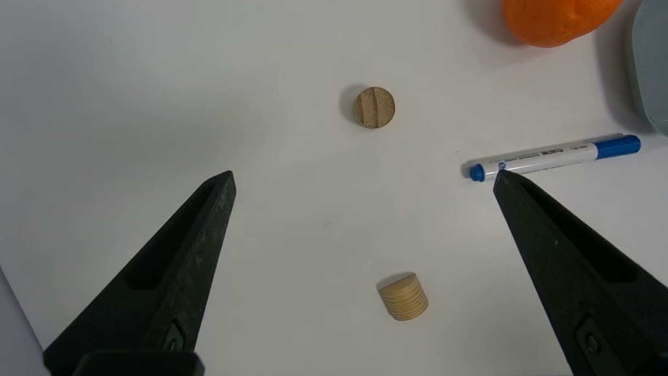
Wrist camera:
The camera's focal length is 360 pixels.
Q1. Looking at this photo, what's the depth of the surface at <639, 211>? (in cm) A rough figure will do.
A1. about 32 cm

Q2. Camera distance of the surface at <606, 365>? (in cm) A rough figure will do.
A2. about 7 cm

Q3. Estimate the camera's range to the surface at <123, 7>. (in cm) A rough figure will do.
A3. about 29 cm

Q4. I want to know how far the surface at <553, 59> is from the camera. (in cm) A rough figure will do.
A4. about 30 cm

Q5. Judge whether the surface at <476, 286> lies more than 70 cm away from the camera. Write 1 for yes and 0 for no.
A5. 0

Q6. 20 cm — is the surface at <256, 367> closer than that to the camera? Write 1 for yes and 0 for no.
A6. 0

